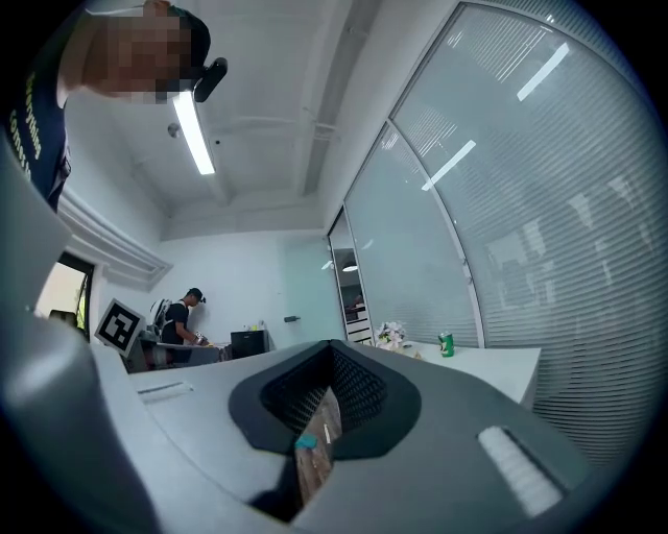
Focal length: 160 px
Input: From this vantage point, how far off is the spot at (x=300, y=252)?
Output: ~2.61 m
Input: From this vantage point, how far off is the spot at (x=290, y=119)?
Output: ~1.70 m
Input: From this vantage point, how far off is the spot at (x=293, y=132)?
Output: ~1.92 m
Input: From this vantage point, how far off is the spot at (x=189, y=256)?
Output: ~2.08 m
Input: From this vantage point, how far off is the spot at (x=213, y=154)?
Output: ~1.78 m
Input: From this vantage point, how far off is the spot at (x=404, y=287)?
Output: ~1.10 m
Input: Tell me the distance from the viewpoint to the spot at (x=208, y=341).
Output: ~1.80 m
